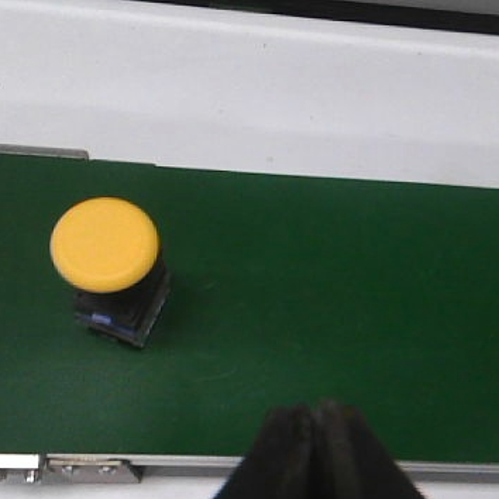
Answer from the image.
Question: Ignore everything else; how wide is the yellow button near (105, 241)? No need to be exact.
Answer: Best guess: 38 mm.

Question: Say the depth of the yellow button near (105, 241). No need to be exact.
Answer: Depth: 261 mm.

